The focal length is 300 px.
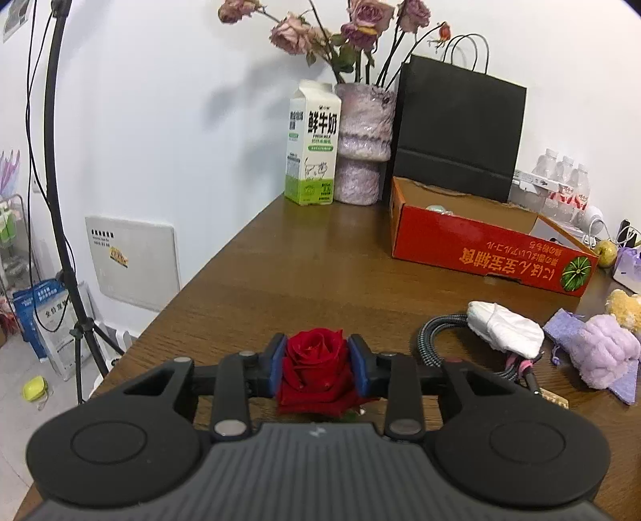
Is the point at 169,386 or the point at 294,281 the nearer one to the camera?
the point at 169,386

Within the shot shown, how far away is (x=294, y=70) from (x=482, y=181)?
485mm

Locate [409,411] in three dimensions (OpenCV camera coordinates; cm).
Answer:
(2.3, 3.6, 6.6)

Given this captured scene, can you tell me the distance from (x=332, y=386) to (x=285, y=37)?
1.545ft

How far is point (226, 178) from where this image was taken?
0.724 metres

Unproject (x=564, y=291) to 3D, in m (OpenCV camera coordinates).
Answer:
(0.368, 0.037, 0.334)

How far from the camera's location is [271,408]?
0.517 ft

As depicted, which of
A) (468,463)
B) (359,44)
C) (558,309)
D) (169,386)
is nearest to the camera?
(468,463)

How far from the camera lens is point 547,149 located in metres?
0.538

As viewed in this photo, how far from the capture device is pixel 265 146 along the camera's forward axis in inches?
26.64

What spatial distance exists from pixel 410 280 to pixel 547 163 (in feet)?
1.921

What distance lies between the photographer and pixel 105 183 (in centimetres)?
77.6

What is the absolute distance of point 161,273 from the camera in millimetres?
875

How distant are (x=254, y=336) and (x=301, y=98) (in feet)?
1.415

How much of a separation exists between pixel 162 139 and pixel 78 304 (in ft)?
1.597

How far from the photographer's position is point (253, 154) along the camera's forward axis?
689 mm

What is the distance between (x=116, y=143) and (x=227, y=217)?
1.505 feet

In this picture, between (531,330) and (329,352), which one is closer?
(329,352)

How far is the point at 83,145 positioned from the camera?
723 millimetres

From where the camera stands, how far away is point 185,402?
0.076 m

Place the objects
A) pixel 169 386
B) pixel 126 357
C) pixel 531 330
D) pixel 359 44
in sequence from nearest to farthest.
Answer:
pixel 169 386, pixel 126 357, pixel 531 330, pixel 359 44

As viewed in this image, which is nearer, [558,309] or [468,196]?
[558,309]

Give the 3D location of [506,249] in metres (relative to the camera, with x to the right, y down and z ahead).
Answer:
(0.241, -0.023, 0.331)
